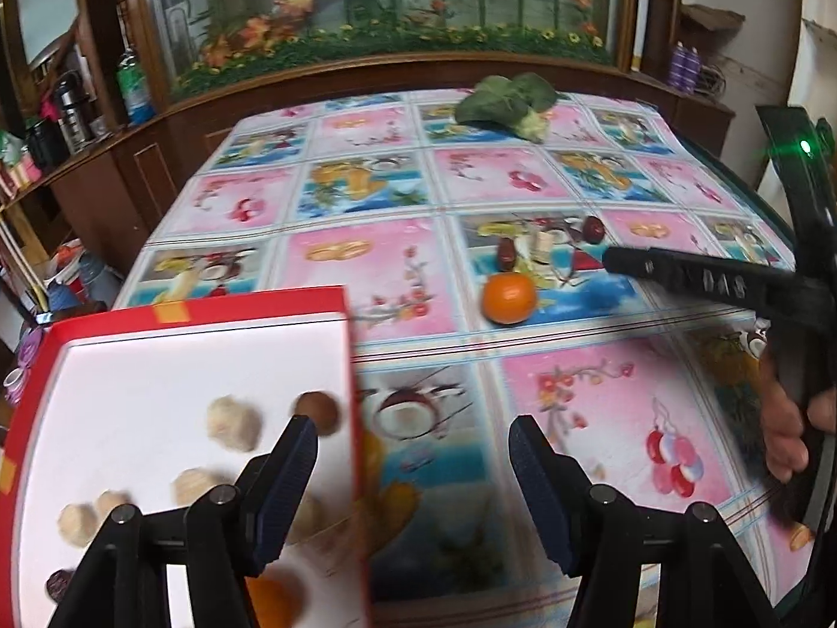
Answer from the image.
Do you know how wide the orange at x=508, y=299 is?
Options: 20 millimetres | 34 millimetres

34 millimetres

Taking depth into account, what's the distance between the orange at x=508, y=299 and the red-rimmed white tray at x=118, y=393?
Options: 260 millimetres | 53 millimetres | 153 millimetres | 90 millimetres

260 millimetres

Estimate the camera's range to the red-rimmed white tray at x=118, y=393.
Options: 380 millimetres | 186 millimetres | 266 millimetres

186 millimetres

